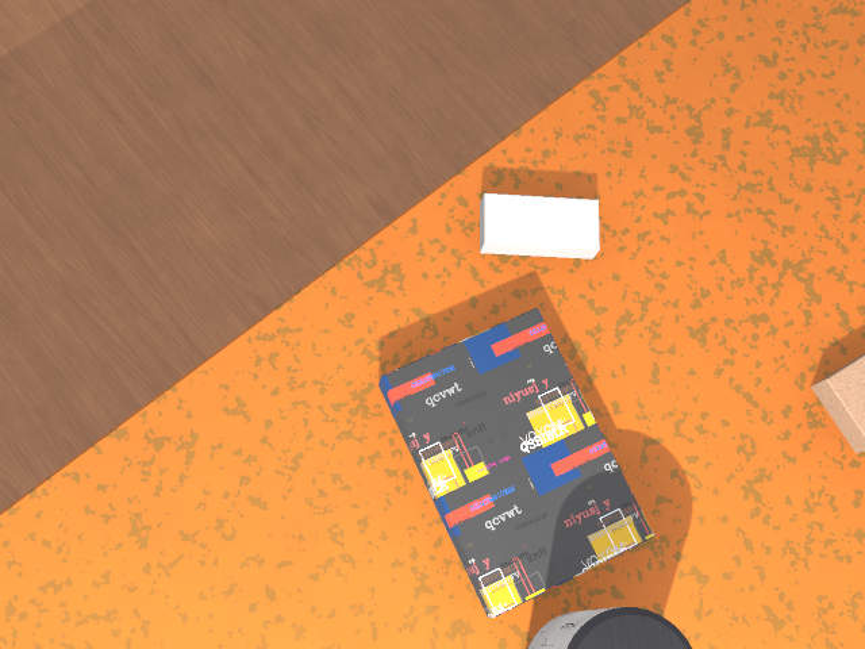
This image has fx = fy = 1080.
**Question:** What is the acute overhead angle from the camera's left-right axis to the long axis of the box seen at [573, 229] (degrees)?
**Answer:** 1°

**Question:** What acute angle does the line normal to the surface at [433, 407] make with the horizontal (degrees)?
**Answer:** 90°

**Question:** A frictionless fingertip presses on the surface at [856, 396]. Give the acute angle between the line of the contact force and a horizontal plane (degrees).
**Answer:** 90°

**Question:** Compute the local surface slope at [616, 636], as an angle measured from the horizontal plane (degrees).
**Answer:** 0°

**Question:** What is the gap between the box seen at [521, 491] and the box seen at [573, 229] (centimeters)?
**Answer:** 4 centimeters

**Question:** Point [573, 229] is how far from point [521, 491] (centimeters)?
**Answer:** 18 centimeters

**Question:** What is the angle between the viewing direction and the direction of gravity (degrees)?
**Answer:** 17°

